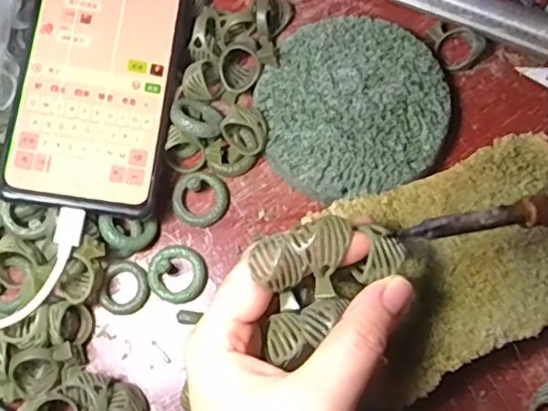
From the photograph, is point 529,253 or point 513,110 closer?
point 529,253

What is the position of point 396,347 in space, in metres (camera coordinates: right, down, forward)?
(0.056, 0.065, 0.266)

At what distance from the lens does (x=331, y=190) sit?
0.998 ft

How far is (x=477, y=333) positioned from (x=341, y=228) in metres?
0.086

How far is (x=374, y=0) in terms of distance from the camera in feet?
1.150

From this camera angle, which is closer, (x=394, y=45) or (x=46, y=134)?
(x=46, y=134)

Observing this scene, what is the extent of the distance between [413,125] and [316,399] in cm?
16.2

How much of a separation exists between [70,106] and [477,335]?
8.85 inches

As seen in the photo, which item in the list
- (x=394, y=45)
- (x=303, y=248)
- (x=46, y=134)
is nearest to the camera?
(x=303, y=248)

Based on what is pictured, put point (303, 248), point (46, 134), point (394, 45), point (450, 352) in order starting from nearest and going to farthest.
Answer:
1. point (303, 248)
2. point (450, 352)
3. point (46, 134)
4. point (394, 45)

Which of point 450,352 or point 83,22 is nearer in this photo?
point 450,352

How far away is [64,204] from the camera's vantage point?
283 millimetres

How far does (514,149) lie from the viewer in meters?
0.284

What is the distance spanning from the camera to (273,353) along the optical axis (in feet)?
0.743

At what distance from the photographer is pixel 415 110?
0.307 m

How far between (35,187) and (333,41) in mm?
173

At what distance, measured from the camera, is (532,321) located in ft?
0.858

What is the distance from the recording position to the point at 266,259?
0.228m

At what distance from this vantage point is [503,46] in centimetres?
34.0

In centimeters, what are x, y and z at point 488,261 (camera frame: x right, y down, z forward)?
(9.9, 2.6, 26.7)

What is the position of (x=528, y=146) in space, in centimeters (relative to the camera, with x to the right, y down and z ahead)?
(12.5, -2.9, 28.5)

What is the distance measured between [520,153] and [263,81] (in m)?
0.137

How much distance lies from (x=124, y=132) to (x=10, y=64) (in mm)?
72
